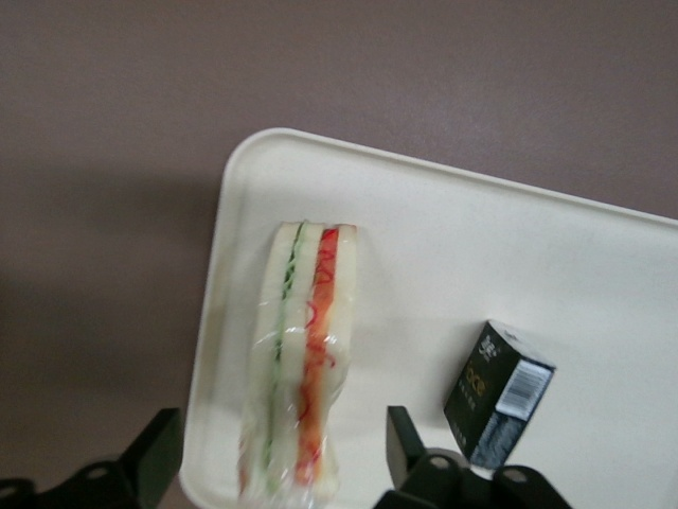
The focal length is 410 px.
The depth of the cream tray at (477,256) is 26.7 cm.
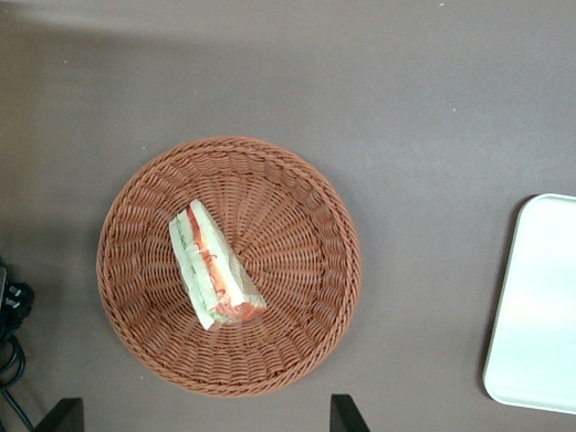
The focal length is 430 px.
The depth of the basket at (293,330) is 51.3 cm.
